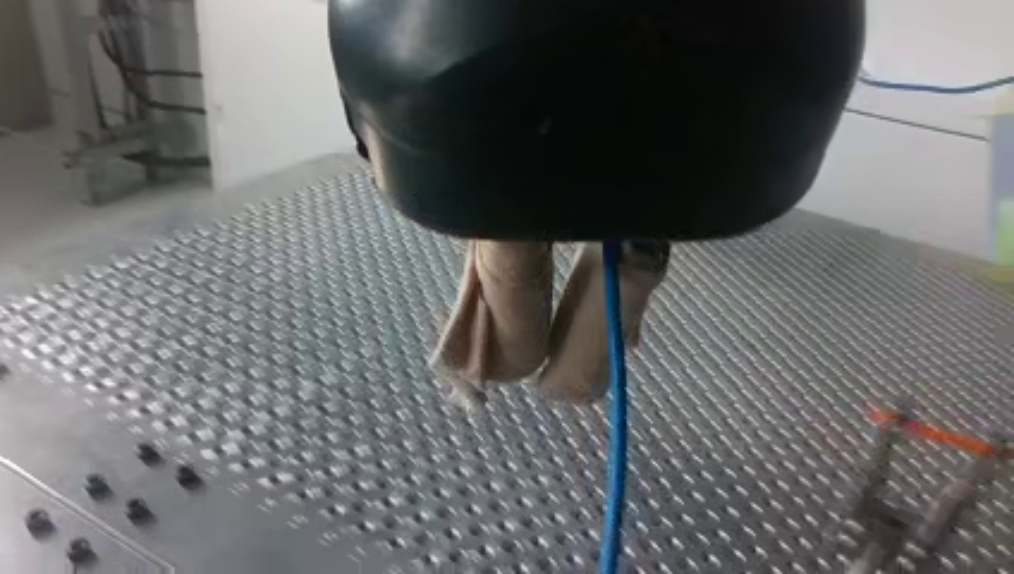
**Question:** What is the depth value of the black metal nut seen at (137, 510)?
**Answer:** about 0.357 metres

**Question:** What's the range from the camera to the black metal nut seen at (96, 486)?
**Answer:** about 0.369 metres

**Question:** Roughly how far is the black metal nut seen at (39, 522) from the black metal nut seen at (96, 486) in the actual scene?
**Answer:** about 0.029 metres

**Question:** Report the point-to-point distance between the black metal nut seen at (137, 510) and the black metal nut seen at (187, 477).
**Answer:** about 0.031 metres

